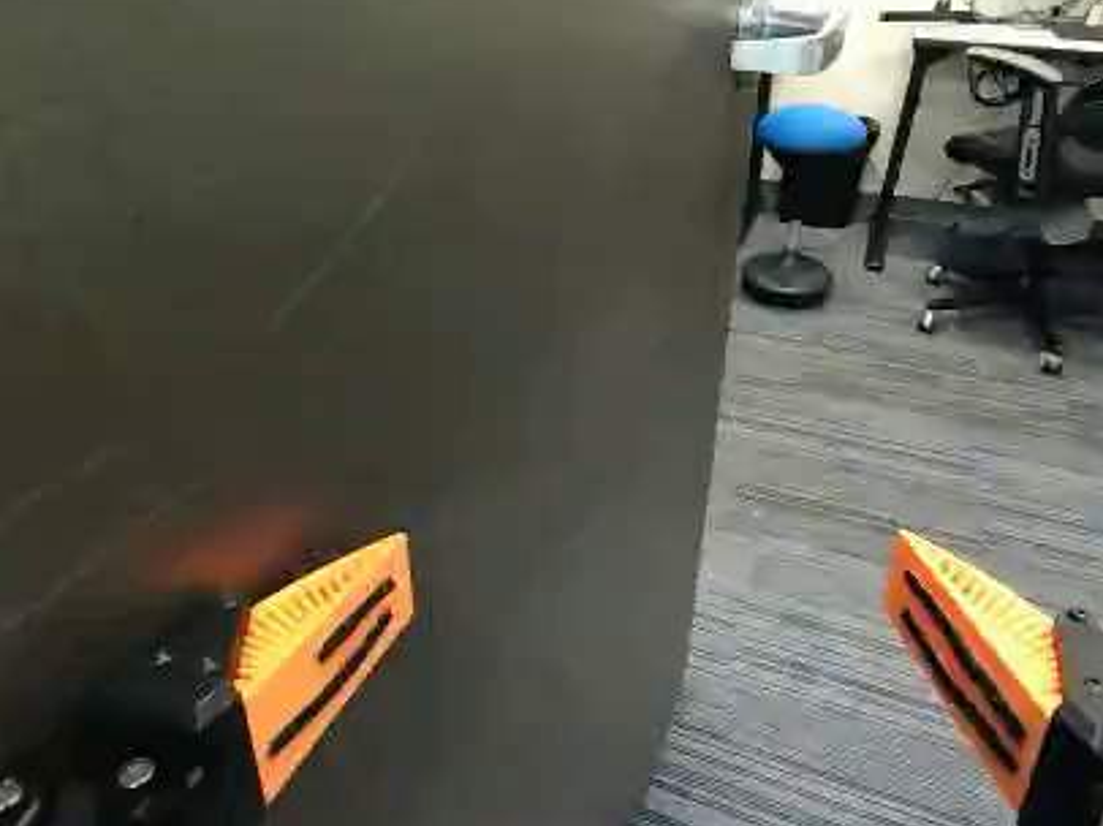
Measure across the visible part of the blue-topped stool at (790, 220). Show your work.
True size ≈ 61.2 cm
Edge pixels: (765, 303), (825, 105)
Size in pixels = √((825 - 765)² + (303 - 105)²) = 207 px
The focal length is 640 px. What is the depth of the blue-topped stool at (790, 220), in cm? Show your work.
Distance from the camera = focal length × true size / size in pixels = 640 × 61.2 / 207 = 189.2 cm
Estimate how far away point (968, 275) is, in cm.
230.8
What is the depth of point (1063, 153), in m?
1.651
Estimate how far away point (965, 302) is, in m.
2.084
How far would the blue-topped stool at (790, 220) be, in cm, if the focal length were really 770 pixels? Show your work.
Distance from the camera = focal length × true size / size in pixels = 770 × 61.2 / 207 = 227.7 cm
